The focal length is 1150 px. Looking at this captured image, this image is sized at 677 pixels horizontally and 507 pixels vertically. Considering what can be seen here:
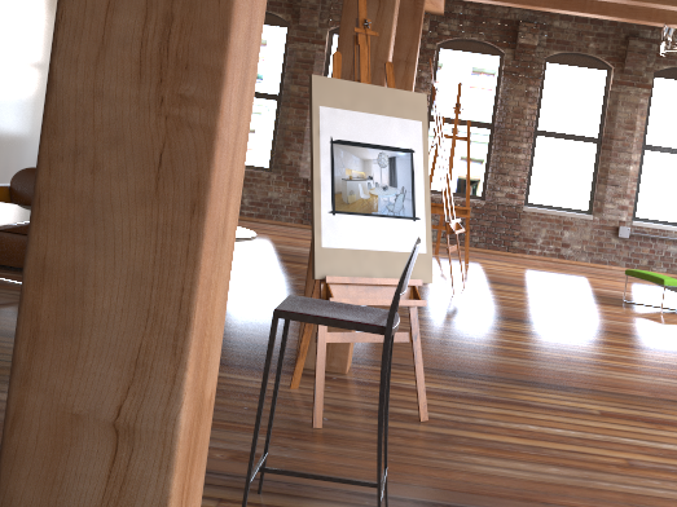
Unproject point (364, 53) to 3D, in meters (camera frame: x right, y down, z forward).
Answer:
(0.12, -0.97, 5.54)

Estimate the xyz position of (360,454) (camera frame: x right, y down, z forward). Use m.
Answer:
(0.10, 0.83, 4.83)

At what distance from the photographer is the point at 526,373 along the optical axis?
706 centimetres

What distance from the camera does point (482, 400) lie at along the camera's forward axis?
6141 millimetres

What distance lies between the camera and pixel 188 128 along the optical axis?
1.89 metres

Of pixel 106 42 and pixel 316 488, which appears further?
pixel 316 488

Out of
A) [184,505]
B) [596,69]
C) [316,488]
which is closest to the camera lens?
[184,505]

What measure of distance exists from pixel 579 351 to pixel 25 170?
452cm

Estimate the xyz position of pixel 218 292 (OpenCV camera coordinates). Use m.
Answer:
(-0.21, 0.07, 2.09)

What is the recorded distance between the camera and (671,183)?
15.3m

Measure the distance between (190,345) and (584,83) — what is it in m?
14.1

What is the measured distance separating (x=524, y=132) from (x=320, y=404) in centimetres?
1066

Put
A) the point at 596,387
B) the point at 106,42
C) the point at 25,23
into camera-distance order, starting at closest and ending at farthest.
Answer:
the point at 106,42 → the point at 596,387 → the point at 25,23

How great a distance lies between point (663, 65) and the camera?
1497 cm

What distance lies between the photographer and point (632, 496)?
467 cm

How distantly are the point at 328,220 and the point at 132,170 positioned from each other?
133 inches

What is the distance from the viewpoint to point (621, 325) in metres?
9.80

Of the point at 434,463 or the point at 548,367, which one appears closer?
the point at 434,463

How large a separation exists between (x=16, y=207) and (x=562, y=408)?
3.75 meters

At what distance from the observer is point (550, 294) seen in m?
11.5

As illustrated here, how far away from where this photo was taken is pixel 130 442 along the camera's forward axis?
195 cm

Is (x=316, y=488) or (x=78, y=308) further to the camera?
(x=316, y=488)

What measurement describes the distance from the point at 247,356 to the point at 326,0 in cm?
961
